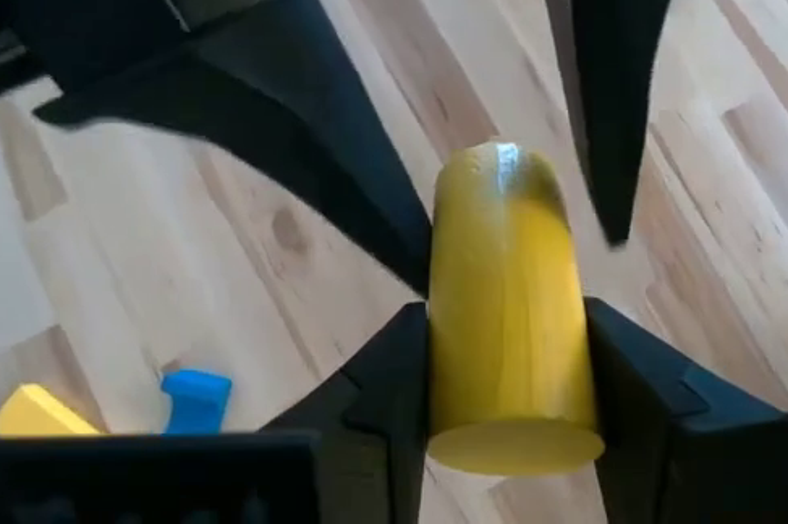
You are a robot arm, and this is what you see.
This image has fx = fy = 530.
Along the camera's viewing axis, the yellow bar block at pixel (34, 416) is 0.313 m out.
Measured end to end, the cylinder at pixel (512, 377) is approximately 0.063 m.
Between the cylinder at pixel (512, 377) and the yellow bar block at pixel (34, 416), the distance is 0.359 m.
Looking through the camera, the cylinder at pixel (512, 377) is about 0.080 m away.
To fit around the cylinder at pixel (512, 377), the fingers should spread 0.027 m.
